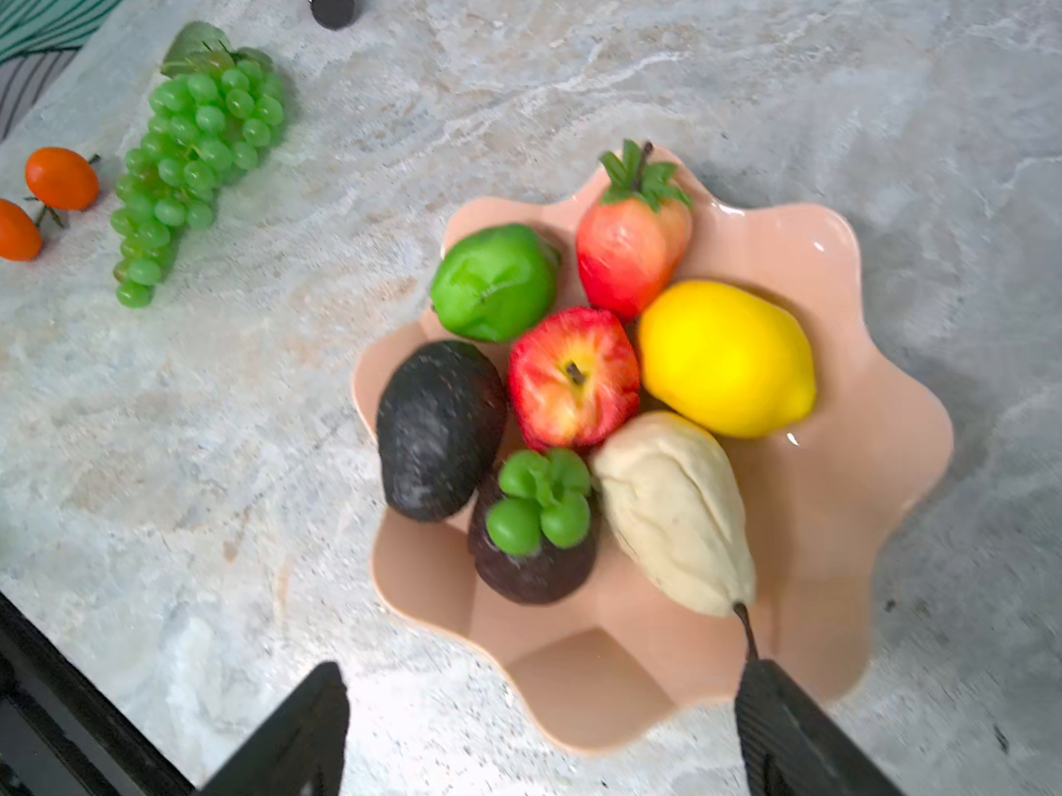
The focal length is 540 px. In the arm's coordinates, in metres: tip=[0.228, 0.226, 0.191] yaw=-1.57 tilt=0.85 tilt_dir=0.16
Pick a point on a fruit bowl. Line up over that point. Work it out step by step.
Fruit bowl: at (611, 658)
Going straight down, the gripper lands at: (597, 639)
Gap right in the picture: about 0.006 m
Gap up in the picture: about -0.007 m
Picture right, in the arm's axes = (cos(yaw), sin(yaw)) = (cos(-1.57), sin(-1.57)) = (0.001, -1.000)
Picture up, in the arm's axes = (-sin(yaw), cos(yaw)) = (1.000, 0.001)
Move = gap right * picture right + gap up * picture up = 0.006 * (0.001, -1.000) + (-0.007) * (1.000, 0.001) = (-0.007, -0.006) m
Target = tip + move = (0.228, 0.226) + (-0.007, -0.006) = (0.221, 0.220) m
Length of the move = sqrt((-0.007)^2 + (-0.006)^2) = 0.009 m
Lined up to begin with (within 0.02 m)? 0.009 < 0.02, so yes
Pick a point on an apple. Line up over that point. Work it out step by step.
Apple: at (575, 373)
Going straight down, the gripper lands at: (597, 639)
Gap right in the picture: about -0.002 m
Gap up in the picture: about 0.101 m
Picture right, in the arm's axes = (cos(yaw), sin(yaw)) = (cos(-1.57), sin(-1.57)) = (0.001, -1.000)
Picture up, in the arm's axes = (-sin(yaw), cos(yaw)) = (1.000, 0.001)
Move = gap right * picture right + gap up * picture up = -0.002 * (0.001, -1.000) + 0.101 * (1.000, 0.001) = (0.101, 0.002) m
Target = tip + move = (0.228, 0.226) + (0.101, 0.002) = (0.329, 0.228) m
Length of the move = sqrt(0.101^2 + 0.002^2) = 0.101 m
Lined up to begin with (within 0.02 m)? 0.101 >= 0.02, so no
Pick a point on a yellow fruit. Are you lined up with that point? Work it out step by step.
Yellow fruit: at (729, 369)
Going straight down, the gripper lands at: (597, 639)
Gap right in the picture: about 0.063 m
Gap up in the picture: about 0.099 m
Picture right, in the arm's axes = (cos(yaw), sin(yaw)) = (cos(-1.57), sin(-1.57)) = (0.001, -1.000)
Picture up, in the arm's axes = (-sin(yaw), cos(yaw)) = (1.000, 0.001)
Move = gap right * picture right + gap up * picture up = 0.063 * (0.001, -1.000) + 0.099 * (1.000, 0.001) = (0.099, -0.063) m
Target = tip + move = (0.228, 0.226) + (0.099, -0.063) = (0.327, 0.163) m
Length of the move = sqrt(0.099^2 + (-0.063)^2) = 0.117 m
Lined up (within 0.02 m)? 0.117 >= 0.02, so no
